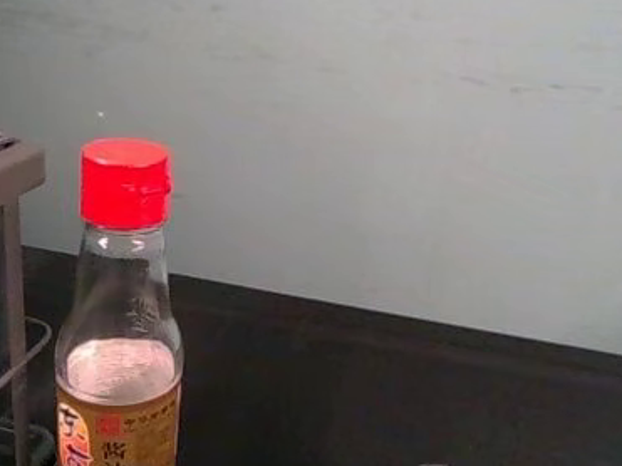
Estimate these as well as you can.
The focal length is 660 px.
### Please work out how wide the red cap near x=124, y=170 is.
About 28 millimetres.

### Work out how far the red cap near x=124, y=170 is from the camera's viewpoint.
Depth: 202 millimetres.

